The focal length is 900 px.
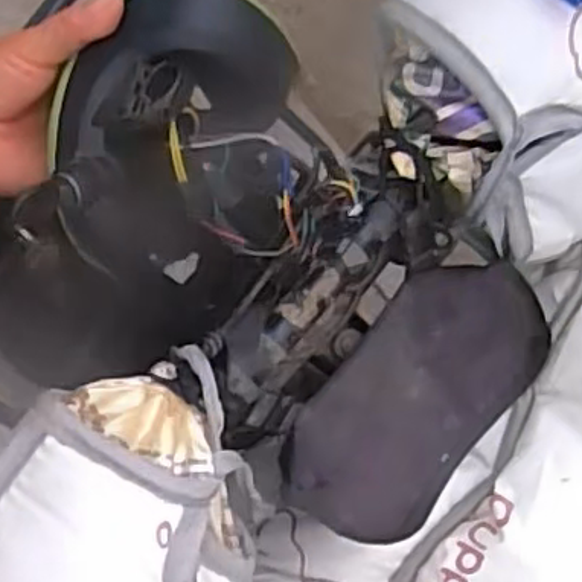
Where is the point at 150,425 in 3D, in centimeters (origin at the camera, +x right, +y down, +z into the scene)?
(-6.3, 6.1, 41.2)

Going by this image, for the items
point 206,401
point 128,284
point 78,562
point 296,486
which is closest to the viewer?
point 78,562

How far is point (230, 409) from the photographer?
1.547 feet

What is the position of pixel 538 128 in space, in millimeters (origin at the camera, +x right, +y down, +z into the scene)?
(126, -82, 449)

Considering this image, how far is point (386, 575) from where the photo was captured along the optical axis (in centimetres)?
58.7

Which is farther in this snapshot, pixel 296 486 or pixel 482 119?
pixel 296 486

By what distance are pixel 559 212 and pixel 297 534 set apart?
0.892 ft

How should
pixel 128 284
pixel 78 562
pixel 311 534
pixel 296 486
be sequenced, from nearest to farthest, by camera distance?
pixel 78 562 < pixel 296 486 < pixel 311 534 < pixel 128 284

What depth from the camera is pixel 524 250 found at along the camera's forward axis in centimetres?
52.5

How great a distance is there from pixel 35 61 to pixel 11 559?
0.804ft

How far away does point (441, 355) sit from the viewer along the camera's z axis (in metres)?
0.551

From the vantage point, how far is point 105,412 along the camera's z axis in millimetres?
411

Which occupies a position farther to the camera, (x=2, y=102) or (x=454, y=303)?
(x=454, y=303)

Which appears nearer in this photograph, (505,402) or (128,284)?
(505,402)

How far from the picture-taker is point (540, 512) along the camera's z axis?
1.786 feet

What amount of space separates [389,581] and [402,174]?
270mm

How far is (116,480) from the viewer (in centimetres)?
38.7

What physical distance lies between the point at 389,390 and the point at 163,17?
252 millimetres

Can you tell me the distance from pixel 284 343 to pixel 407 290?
0.322 feet

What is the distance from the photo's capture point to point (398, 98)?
47.9 cm

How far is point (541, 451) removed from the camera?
0.557 meters

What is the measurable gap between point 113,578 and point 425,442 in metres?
0.236

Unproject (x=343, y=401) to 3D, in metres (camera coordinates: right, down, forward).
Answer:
(0.033, 0.067, 0.542)
